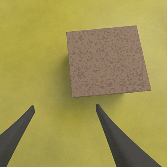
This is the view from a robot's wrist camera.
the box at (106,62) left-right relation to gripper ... Right
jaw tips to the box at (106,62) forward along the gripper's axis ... 2.6 centimetres
